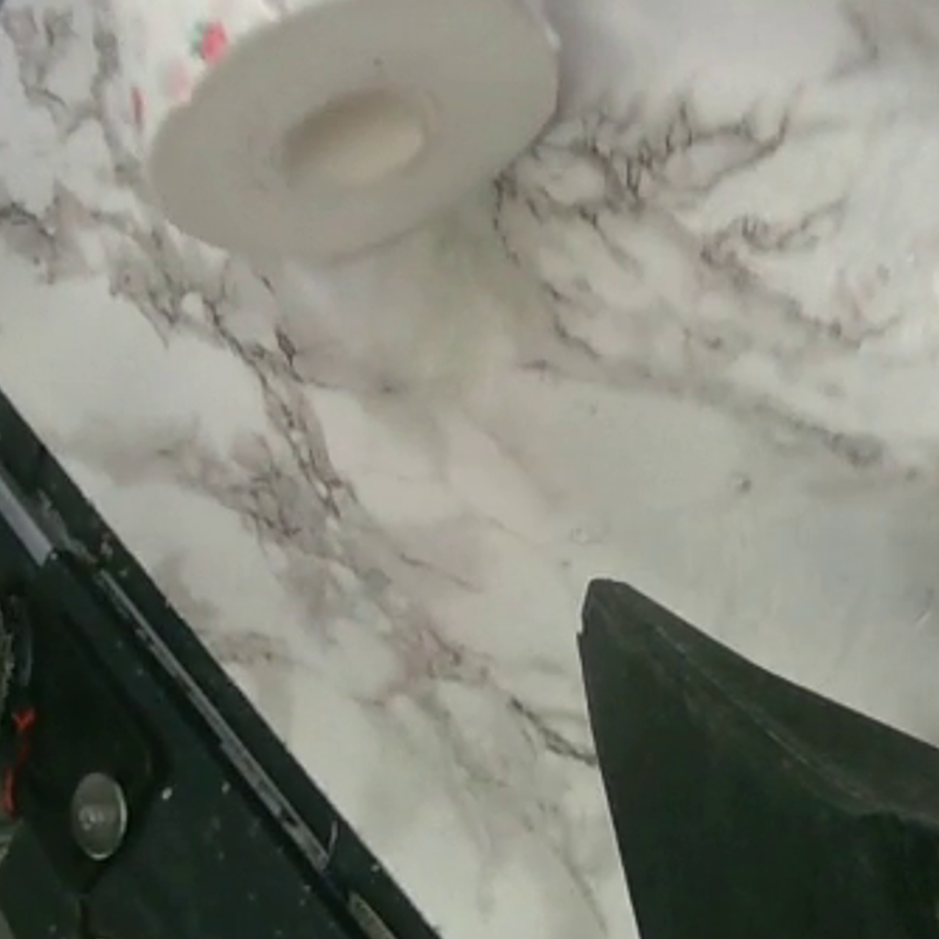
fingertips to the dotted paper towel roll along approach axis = 16 centimeters
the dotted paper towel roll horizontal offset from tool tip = 1 centimeter right
